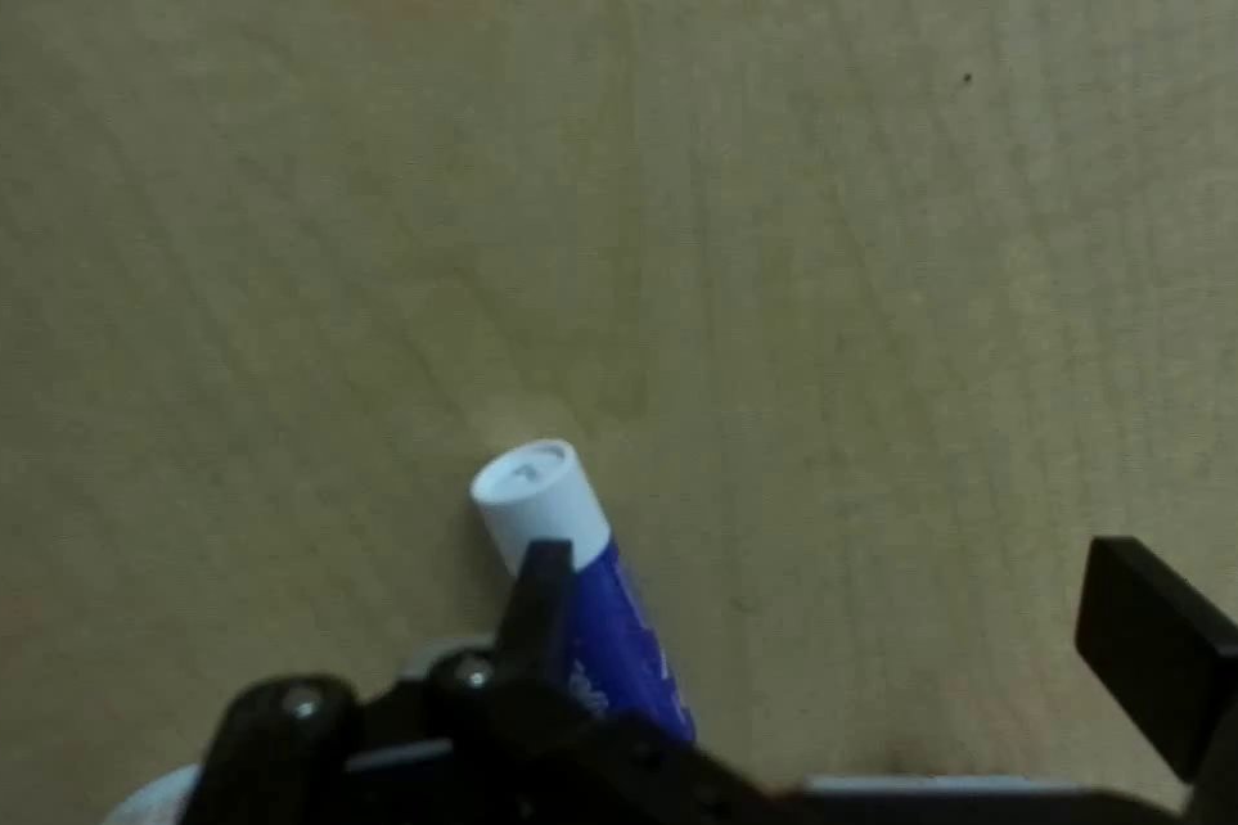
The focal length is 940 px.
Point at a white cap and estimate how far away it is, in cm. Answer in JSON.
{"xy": [532, 492], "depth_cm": 15.7}
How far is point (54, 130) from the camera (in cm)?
13.6
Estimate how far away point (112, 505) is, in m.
0.16
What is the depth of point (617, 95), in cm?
14.7
